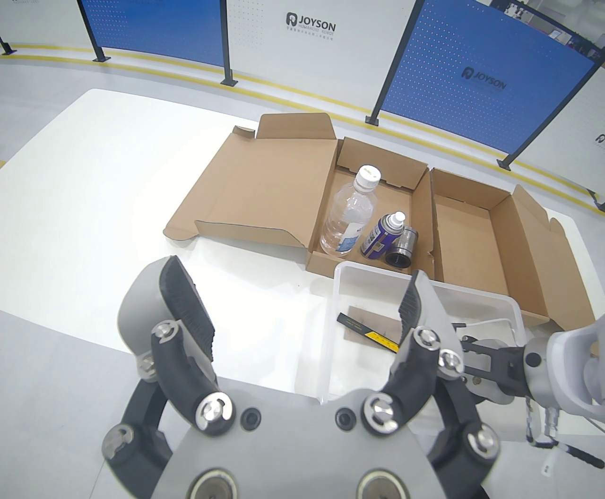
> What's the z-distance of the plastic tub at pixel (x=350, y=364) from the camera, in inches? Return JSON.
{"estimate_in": 13.9}
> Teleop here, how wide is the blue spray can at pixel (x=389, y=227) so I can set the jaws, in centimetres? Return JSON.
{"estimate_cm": 4.0}
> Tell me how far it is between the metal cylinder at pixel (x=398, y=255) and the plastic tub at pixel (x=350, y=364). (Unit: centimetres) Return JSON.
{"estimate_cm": 20.9}
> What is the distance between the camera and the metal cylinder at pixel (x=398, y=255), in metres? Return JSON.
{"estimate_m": 0.413}
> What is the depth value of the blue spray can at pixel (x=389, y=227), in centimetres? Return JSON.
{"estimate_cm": 36.8}
